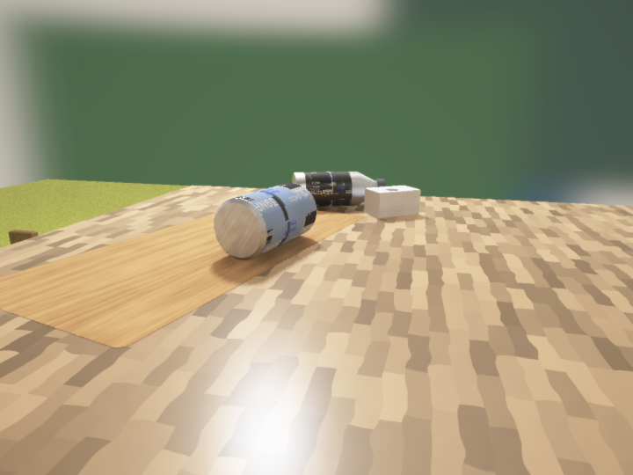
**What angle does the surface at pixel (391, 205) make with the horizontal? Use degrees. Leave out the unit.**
90

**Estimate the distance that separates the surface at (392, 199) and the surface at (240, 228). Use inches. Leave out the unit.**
11

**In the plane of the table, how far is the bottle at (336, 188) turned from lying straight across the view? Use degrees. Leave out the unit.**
10

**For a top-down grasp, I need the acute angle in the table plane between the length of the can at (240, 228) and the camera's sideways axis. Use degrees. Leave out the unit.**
64

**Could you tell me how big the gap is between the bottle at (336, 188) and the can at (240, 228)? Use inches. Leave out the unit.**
5

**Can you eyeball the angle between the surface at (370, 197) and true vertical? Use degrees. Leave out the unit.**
0

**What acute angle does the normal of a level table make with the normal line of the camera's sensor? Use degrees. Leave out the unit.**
74

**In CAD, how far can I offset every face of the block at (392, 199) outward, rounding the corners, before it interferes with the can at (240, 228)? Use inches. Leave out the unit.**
6

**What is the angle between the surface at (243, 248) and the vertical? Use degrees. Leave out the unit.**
0

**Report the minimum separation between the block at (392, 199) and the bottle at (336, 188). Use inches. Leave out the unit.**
1

